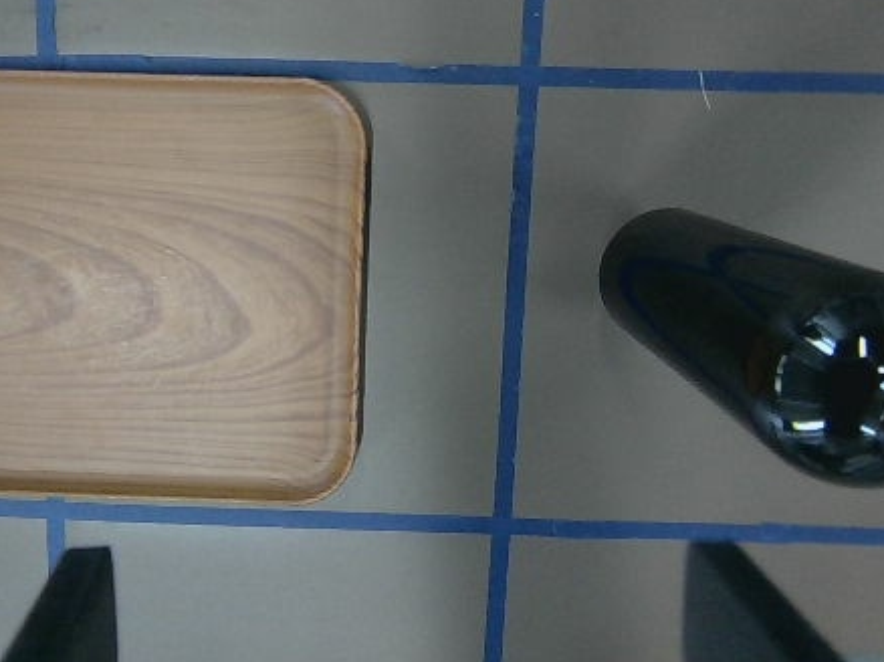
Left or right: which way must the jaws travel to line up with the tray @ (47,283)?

Left.

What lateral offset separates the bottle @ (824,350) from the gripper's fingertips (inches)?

Right 5.7 inches.

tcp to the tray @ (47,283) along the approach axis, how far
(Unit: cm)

~33.0 centimetres.

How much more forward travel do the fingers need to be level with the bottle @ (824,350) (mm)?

~131 millimetres.

